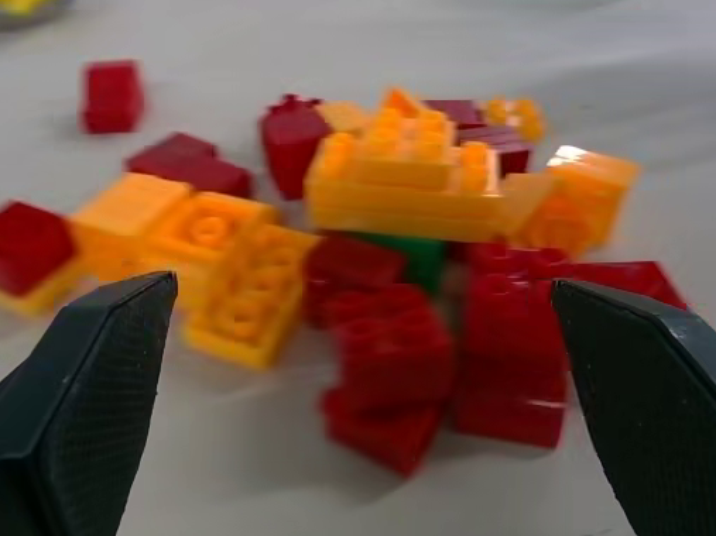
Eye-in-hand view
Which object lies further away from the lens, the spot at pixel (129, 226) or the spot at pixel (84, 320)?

the spot at pixel (129, 226)

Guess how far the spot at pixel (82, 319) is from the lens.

71 millimeters

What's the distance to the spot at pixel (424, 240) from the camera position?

202 millimeters

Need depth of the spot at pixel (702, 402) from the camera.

66 millimeters

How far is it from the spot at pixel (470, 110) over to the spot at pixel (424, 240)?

124 millimeters

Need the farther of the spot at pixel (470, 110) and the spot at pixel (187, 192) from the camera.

the spot at pixel (470, 110)

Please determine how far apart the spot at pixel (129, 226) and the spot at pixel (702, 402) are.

187 millimeters

